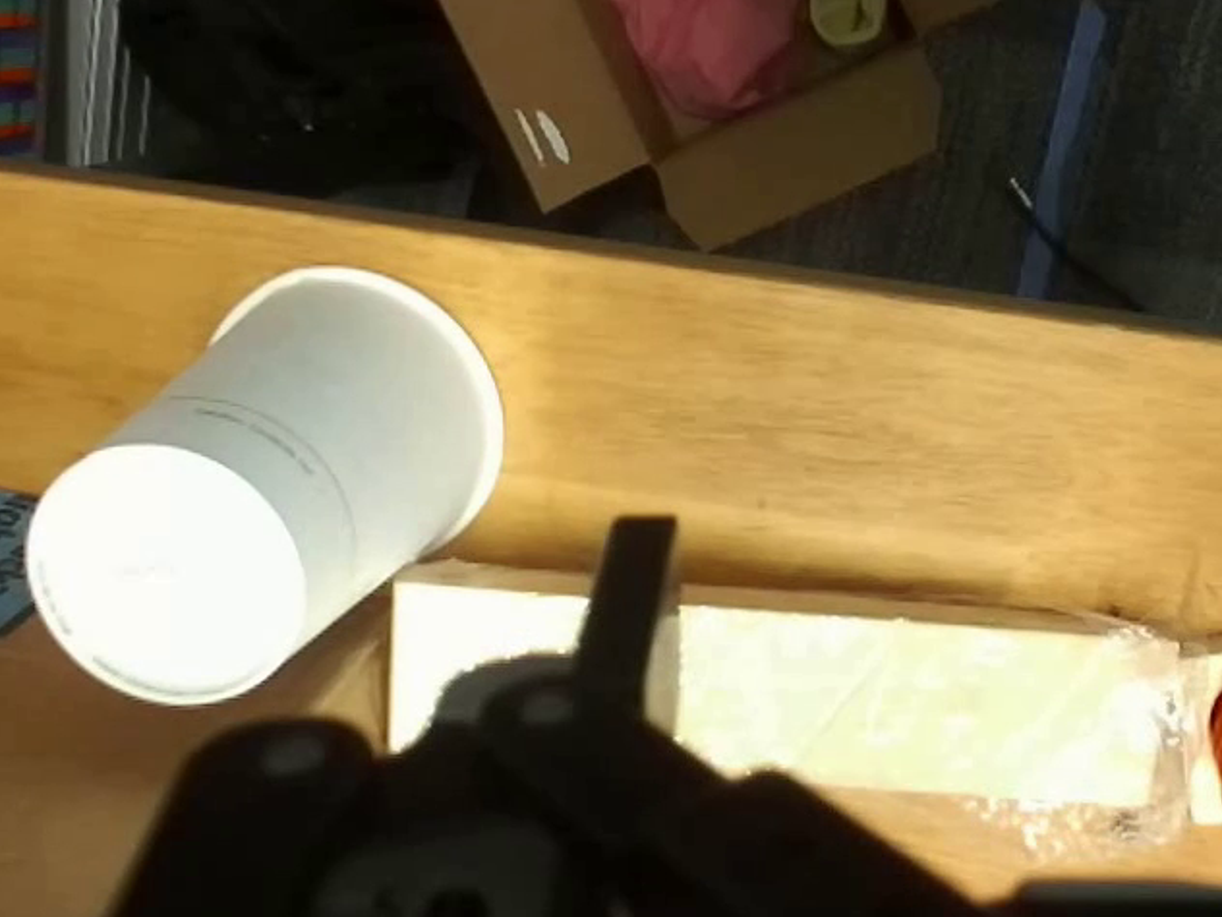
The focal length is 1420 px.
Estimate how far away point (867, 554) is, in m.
0.404
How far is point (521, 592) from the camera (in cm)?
38.7
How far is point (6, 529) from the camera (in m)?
0.397
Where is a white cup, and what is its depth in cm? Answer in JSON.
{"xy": [312, 455], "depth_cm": 31.4}
